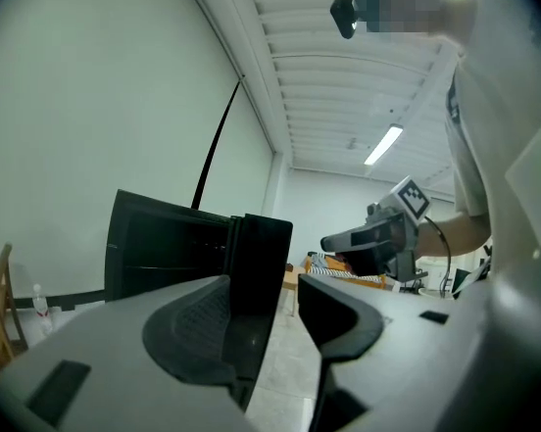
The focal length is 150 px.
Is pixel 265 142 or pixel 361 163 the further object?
pixel 361 163

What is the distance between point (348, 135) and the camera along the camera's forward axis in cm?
238.3

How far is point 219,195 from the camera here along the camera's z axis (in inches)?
55.50

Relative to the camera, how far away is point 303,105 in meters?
1.913

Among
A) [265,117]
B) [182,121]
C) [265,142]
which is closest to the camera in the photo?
[182,121]

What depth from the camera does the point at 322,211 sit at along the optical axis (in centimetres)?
368.9

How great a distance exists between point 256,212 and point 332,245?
237.9 centimetres

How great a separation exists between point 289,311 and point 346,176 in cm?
347.6

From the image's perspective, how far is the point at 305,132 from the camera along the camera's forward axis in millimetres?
2602

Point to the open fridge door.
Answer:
(258, 264)

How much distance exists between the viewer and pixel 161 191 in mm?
803

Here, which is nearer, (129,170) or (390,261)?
(390,261)

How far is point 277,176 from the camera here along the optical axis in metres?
2.915

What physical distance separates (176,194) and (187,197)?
0.112 metres

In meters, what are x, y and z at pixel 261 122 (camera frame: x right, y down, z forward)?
(-0.135, -1.439, 2.023)

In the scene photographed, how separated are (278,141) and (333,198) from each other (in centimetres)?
208.8

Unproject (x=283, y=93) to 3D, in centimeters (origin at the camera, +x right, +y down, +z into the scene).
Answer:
(21.3, -177.9, 174.3)

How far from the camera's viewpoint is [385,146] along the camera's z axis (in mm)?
1867
